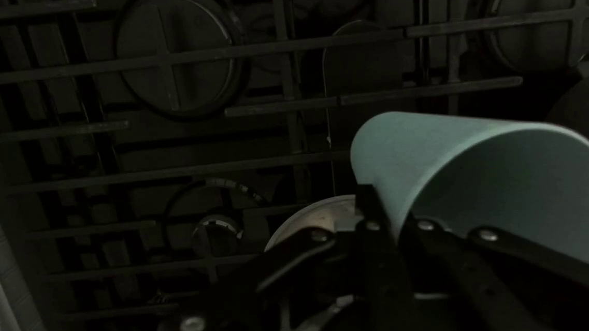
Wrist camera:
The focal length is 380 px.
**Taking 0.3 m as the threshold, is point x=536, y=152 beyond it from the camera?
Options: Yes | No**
No

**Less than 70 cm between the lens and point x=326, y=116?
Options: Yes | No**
Yes

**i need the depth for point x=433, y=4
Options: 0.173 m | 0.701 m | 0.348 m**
0.348 m

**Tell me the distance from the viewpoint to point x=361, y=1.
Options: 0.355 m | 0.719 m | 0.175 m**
0.355 m

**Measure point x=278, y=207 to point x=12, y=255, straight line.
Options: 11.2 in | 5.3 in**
11.2 in

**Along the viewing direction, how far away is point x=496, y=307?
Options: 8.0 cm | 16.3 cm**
8.0 cm

